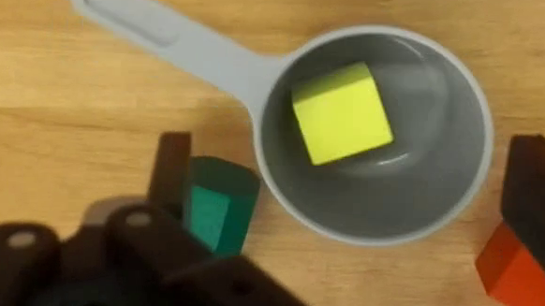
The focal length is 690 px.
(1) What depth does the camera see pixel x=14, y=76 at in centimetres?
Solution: 32.1
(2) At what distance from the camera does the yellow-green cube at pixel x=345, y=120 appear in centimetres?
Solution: 28.3
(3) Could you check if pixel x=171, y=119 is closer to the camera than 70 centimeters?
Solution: Yes
